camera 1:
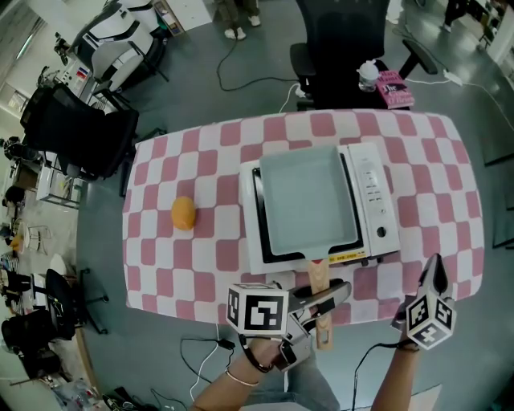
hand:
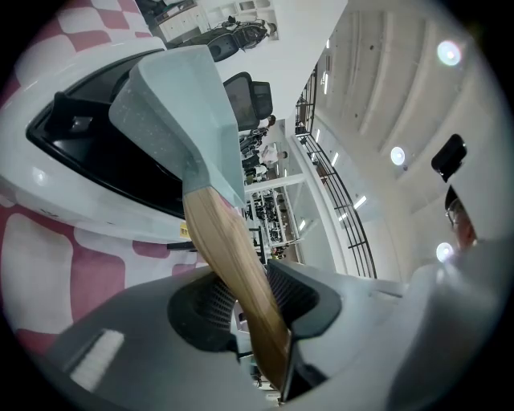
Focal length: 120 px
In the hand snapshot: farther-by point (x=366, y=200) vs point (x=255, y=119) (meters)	3.19
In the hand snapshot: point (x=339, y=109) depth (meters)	4.76
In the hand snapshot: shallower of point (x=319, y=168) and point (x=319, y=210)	point (x=319, y=210)
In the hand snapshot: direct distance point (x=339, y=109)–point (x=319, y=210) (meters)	6.09
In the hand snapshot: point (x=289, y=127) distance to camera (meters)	4.56
